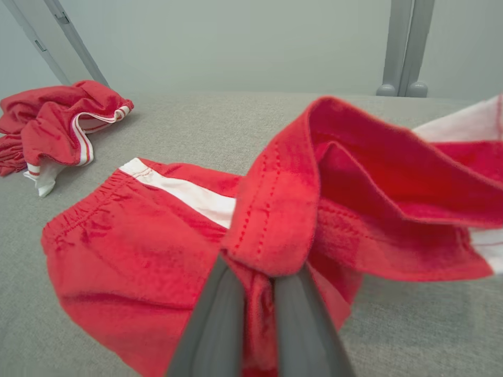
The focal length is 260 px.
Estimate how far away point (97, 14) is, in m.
0.670
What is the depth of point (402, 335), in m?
0.130
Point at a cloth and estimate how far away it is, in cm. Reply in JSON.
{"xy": [53, 114], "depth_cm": 31.2}
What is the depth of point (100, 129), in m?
0.360
